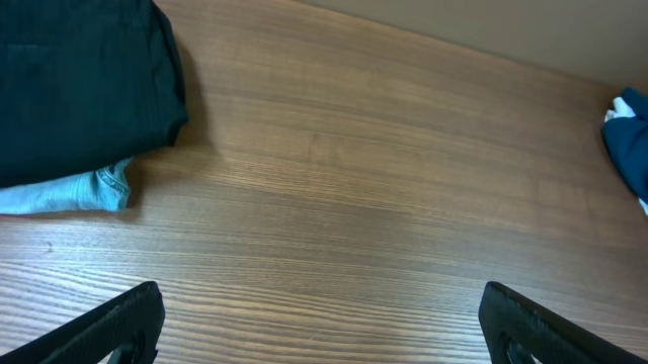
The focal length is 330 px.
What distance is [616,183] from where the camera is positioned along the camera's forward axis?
590mm

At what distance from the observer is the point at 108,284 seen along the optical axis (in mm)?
327

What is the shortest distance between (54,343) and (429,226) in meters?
0.437

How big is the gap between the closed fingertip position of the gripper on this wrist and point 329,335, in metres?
0.295

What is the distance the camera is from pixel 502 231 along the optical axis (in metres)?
0.479

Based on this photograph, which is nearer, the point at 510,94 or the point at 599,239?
the point at 599,239

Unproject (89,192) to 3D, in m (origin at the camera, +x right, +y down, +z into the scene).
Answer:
(-0.233, 0.010, 0.322)

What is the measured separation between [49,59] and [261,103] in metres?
0.239

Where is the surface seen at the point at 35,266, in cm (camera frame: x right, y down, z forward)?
(-28.3, 8.2, 31.8)

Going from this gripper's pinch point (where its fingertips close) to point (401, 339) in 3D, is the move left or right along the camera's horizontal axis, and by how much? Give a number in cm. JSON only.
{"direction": "right", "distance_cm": 8.8}

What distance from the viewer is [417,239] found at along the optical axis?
43.7 centimetres

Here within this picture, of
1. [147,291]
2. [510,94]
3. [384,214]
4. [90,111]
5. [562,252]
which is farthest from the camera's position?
[510,94]

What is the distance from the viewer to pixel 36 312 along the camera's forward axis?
0.303 metres

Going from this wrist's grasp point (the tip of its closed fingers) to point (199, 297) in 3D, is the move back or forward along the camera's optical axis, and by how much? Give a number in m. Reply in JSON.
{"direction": "forward", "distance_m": 0.247}

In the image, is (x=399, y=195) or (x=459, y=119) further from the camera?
(x=459, y=119)

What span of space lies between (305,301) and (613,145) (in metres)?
0.649

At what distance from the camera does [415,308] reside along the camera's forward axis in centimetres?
39.5

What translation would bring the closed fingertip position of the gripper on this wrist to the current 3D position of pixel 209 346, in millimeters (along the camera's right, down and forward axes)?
(-115, 130, 230)

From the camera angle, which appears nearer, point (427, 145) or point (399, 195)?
point (399, 195)

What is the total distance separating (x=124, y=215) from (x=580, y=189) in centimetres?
69.2

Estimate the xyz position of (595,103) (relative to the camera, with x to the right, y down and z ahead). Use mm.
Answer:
(572, -167, 686)

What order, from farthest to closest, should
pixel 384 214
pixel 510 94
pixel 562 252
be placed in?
1. pixel 510 94
2. pixel 562 252
3. pixel 384 214

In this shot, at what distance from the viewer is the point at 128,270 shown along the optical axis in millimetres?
336

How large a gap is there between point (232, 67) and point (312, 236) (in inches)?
10.99

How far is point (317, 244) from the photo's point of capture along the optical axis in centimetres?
40.0

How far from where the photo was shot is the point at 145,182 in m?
0.380

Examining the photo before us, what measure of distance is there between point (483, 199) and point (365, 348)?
285mm
